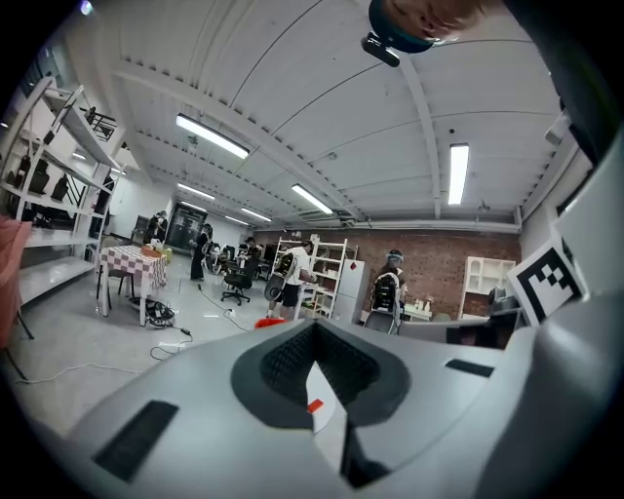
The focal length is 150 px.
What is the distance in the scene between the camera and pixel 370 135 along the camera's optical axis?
4.996 ft

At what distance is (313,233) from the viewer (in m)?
5.13

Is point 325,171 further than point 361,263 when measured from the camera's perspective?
No

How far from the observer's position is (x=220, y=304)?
2.39 meters

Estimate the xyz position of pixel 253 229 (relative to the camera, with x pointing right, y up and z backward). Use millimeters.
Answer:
(-2489, 785, -5950)

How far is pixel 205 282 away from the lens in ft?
10.84

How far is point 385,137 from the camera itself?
147.5cm

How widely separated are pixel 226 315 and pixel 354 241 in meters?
3.49

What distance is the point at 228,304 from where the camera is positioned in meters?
2.52

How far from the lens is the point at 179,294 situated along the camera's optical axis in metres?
2.07

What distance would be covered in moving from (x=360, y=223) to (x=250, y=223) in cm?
413.9

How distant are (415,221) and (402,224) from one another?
1.009 ft

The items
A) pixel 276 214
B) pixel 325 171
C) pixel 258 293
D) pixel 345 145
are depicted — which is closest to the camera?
pixel 345 145

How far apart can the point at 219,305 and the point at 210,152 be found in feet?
10.08

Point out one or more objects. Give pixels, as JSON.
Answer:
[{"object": "container", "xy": [271, 321]}]

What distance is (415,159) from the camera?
1617 mm

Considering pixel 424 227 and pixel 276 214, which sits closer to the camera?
pixel 424 227

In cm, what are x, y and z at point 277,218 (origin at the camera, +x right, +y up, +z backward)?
(-138.1, 114.6, -559.4)
